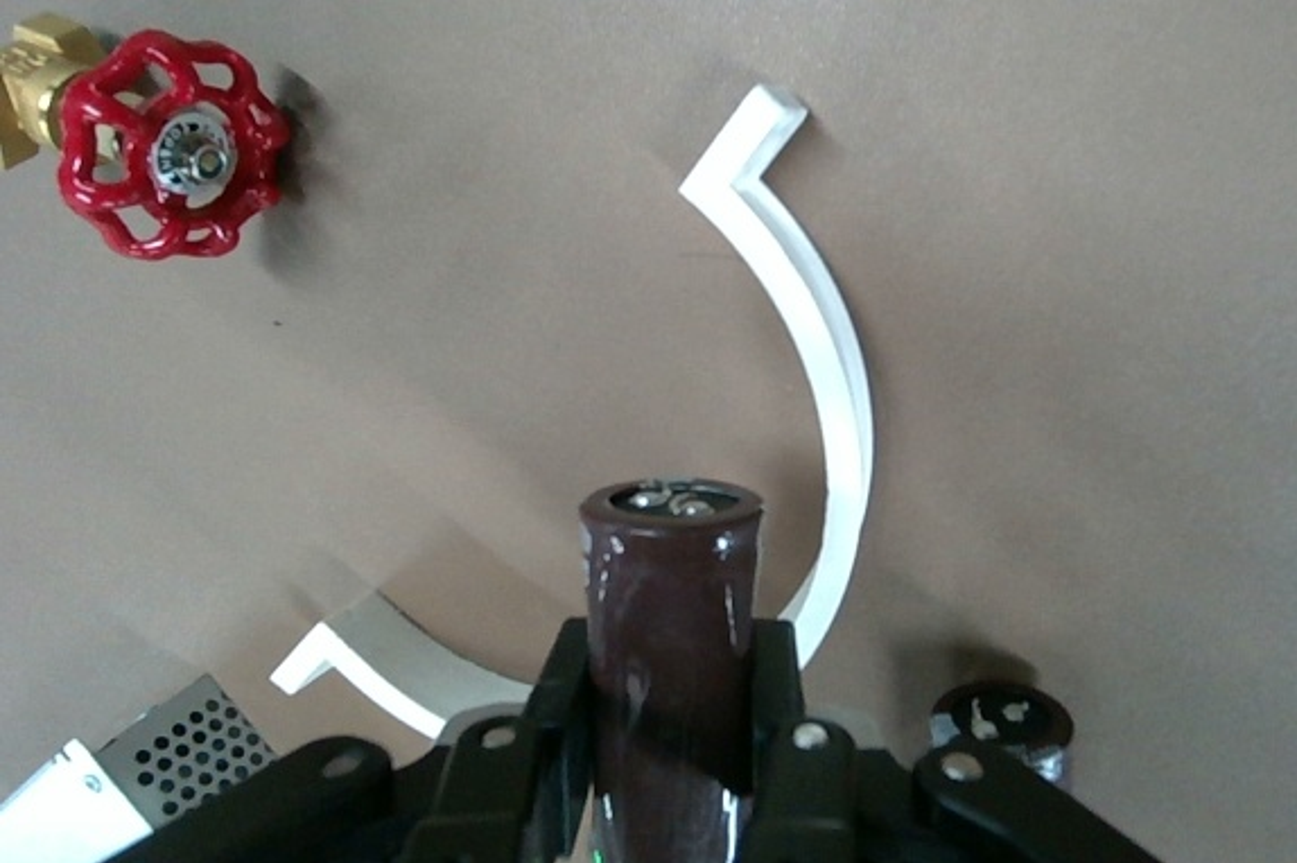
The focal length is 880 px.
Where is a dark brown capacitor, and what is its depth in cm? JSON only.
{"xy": [669, 545], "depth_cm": 13.3}
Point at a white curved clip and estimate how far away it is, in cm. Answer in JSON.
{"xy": [726, 188], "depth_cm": 17.0}
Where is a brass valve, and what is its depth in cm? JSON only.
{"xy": [53, 48], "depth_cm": 20.6}
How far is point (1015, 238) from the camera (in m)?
0.183
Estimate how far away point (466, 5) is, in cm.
19.9
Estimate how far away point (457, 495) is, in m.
0.231
